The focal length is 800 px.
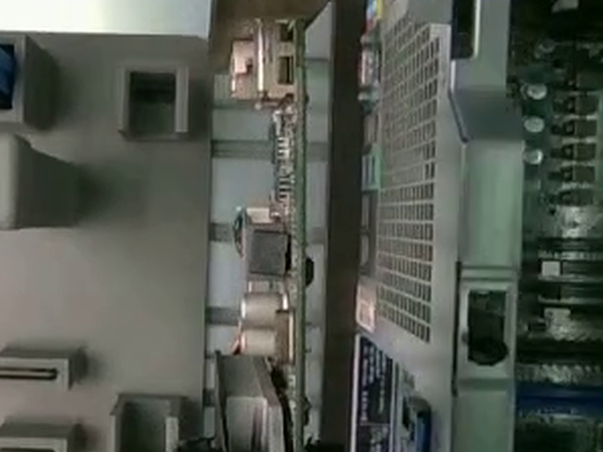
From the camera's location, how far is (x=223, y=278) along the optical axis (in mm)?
377

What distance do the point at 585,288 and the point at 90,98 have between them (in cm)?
24.1

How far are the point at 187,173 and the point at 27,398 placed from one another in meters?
0.129

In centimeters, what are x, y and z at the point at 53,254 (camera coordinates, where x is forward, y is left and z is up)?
(36.4, 11.6, -1.3)

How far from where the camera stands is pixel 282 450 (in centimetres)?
13.7

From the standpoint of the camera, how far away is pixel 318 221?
380 millimetres

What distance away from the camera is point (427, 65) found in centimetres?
25.4

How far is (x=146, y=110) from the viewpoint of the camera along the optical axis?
346mm

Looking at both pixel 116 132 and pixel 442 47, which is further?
pixel 116 132

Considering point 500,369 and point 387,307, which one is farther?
point 387,307

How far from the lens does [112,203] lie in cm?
36.6

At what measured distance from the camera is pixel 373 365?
1.207ft

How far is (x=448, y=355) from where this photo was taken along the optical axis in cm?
22.3

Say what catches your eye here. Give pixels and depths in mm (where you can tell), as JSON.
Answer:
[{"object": "gpu", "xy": [268, 351]}, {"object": "tray", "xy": [73, 252], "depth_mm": 365}]

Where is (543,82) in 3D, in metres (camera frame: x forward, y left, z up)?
(0.371, -0.107, 0.064)

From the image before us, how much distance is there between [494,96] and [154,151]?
0.184 meters

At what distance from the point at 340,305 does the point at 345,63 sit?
0.358ft
